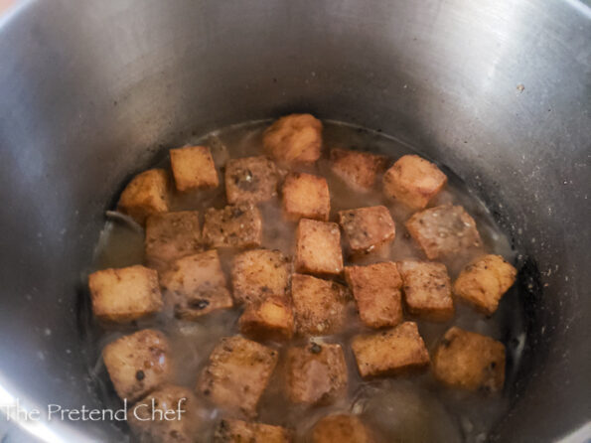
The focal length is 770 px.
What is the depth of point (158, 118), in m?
0.346
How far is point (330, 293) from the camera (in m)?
0.305
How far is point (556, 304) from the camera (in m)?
0.309
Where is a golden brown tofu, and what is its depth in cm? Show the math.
Position in the image: (237, 374)
Opposite edges: (219, 405), (257, 343)
Apparent span = sqrt((257 - 219)^2 + (405 - 343)^2) = 73 px
True span ≈ 2.7 cm
Depth = focal length * true span / apparent span = 770 * 2.7 / 73 = 28.5 cm
